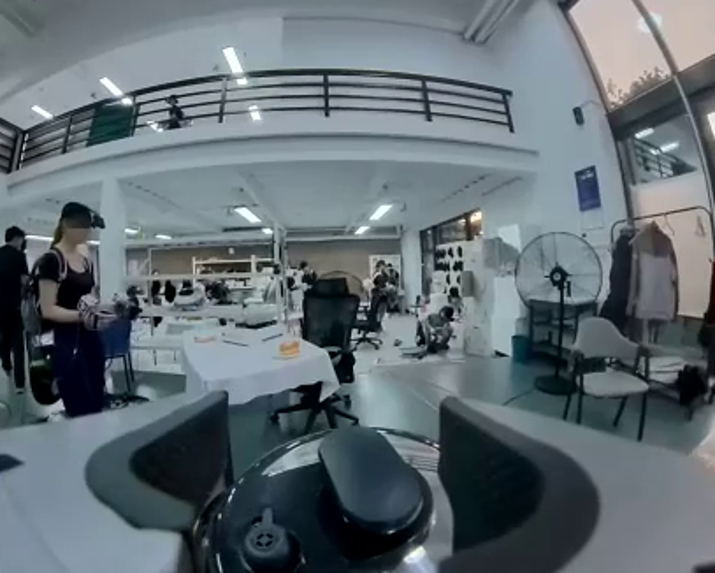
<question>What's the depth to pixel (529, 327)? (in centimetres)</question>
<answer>296.0 cm</answer>
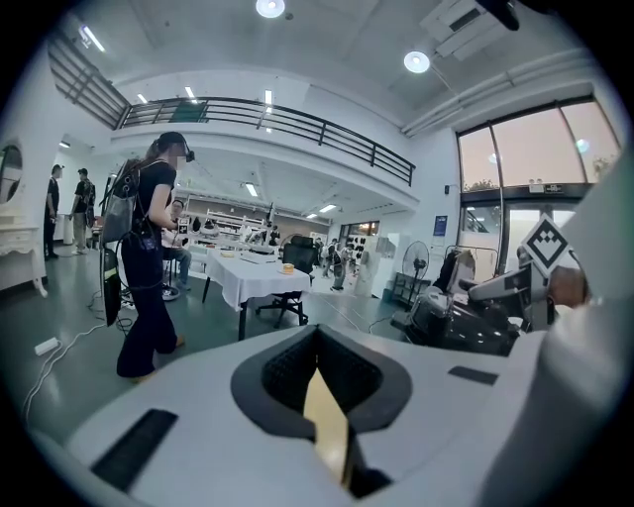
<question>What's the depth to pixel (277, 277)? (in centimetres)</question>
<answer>105.6 cm</answer>
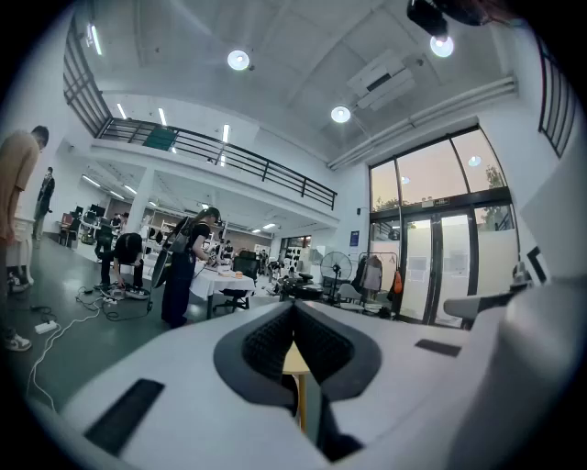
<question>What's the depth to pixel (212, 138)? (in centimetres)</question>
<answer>283.3 cm</answer>
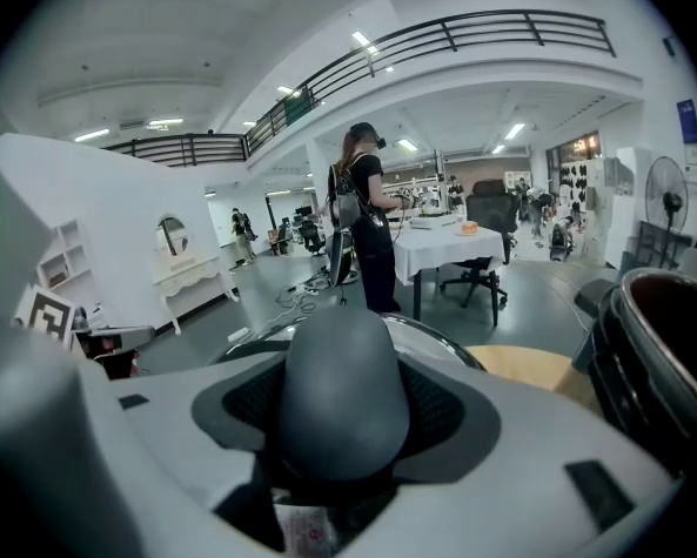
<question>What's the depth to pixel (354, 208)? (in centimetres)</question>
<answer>104.2 cm</answer>
